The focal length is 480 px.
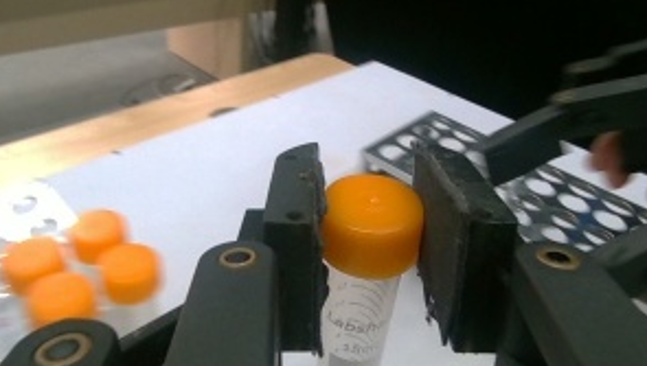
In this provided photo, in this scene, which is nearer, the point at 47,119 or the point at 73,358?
the point at 73,358

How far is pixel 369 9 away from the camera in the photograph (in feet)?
4.740

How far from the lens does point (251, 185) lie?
416 millimetres

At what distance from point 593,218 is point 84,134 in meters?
0.461

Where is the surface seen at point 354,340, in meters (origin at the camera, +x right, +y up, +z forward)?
(0.008, -0.040, 0.122)

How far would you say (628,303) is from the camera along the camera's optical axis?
62 millimetres

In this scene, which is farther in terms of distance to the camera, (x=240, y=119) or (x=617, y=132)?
(x=240, y=119)

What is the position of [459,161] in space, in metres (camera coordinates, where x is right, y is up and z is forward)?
(0.029, 0.005, 0.102)

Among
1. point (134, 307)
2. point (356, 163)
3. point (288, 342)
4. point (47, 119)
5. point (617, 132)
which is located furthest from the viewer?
point (47, 119)

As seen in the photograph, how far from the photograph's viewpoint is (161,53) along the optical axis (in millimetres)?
2305

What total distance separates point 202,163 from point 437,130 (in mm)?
209

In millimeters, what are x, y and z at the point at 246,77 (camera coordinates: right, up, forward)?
(-104, 142, 642)

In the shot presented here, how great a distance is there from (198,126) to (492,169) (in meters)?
0.344

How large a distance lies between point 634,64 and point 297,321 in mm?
205

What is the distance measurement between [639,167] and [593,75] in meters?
0.047

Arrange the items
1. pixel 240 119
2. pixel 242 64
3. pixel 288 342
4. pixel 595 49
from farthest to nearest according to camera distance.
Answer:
pixel 242 64 > pixel 595 49 > pixel 240 119 > pixel 288 342

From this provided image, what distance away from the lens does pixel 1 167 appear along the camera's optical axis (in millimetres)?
427

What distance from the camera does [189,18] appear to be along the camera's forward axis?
1703 mm

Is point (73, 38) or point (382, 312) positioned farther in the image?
point (73, 38)

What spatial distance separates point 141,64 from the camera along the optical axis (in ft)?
7.138

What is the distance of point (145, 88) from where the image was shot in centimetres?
199.2

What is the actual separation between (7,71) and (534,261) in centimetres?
240.4

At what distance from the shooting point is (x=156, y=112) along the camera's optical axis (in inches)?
21.20
